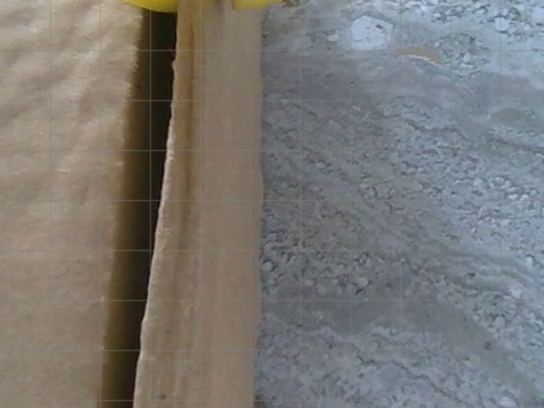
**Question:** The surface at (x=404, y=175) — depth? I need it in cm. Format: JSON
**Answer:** {"result_cm": 11.9}

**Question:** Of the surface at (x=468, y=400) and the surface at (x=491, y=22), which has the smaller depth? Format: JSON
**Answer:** {"result": "surface at (x=468, y=400)"}

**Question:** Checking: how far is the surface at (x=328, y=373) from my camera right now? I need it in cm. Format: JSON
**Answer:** {"result_cm": 11.0}

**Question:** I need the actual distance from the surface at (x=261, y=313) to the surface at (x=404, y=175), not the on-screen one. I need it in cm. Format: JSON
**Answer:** {"result_cm": 4.3}

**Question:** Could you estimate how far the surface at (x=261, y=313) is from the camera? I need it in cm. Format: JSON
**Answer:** {"result_cm": 11.6}

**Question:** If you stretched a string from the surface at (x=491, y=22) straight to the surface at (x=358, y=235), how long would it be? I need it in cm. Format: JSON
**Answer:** {"result_cm": 5.9}

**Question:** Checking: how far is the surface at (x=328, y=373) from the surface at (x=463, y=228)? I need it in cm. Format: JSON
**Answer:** {"result_cm": 4.0}

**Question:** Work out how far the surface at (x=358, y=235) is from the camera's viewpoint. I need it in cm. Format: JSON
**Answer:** {"result_cm": 11.7}

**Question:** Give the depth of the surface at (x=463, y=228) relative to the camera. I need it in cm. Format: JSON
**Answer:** {"result_cm": 11.3}

